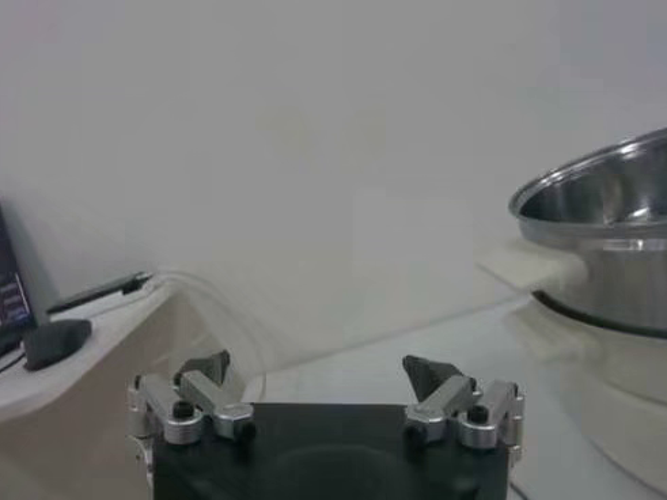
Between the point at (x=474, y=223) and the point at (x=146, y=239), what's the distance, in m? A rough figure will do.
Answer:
0.54 m
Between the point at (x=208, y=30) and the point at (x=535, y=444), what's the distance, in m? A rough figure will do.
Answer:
0.68 m
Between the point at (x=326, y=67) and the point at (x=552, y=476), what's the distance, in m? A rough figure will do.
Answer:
0.57 m
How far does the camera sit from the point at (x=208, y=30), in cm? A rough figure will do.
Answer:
67 cm
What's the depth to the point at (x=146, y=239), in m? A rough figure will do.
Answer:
0.74 m
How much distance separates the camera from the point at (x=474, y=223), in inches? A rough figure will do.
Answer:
28 in
